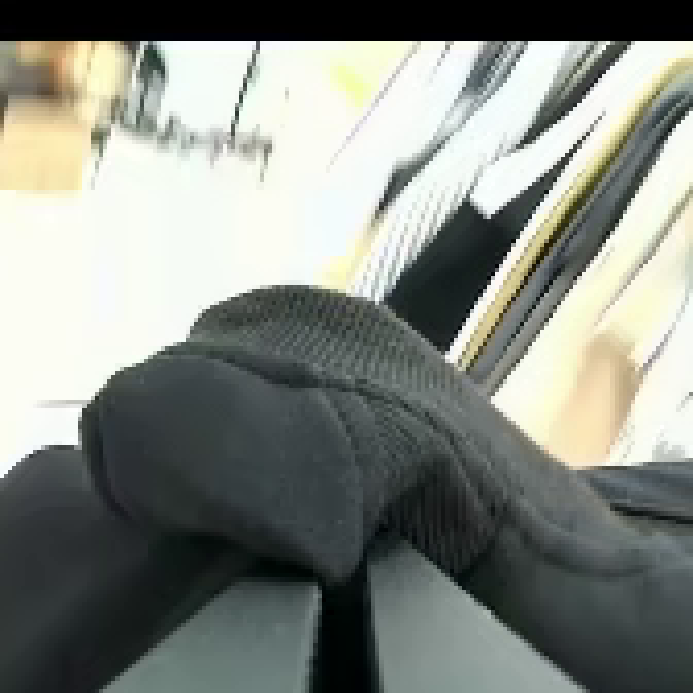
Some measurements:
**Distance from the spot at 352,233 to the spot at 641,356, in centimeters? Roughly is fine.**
about 35 centimeters

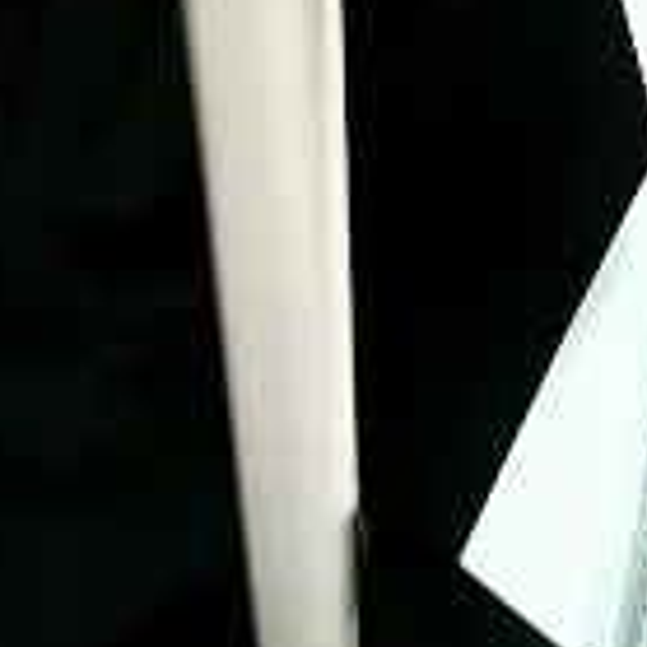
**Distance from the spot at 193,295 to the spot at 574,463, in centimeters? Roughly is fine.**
about 13 centimeters

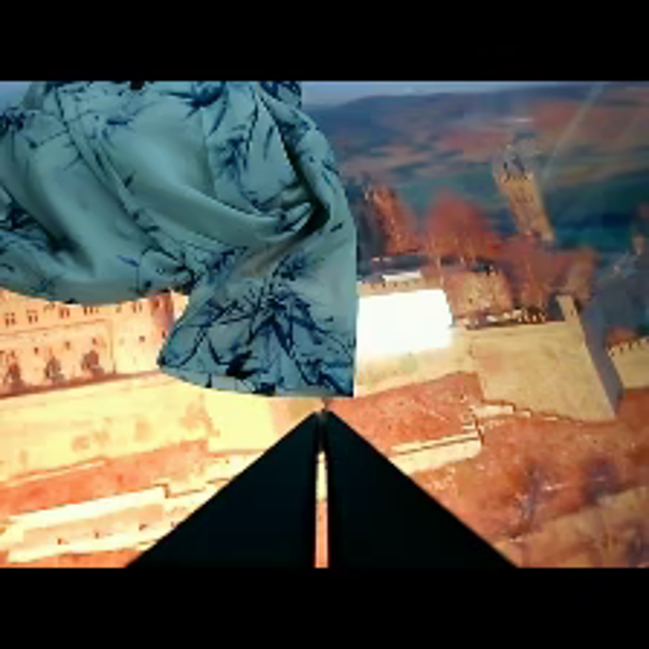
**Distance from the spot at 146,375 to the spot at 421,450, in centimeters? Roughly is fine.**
about 22 centimeters

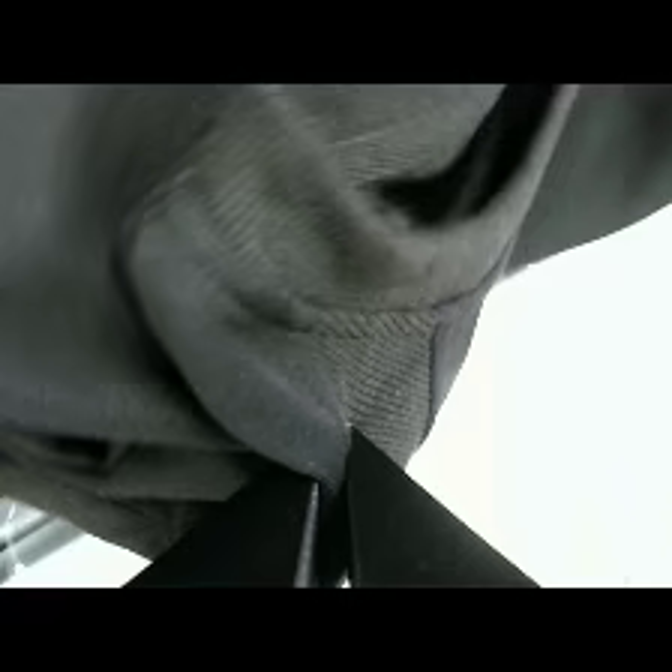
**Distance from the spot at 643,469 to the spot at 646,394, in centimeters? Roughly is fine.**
about 4 centimeters

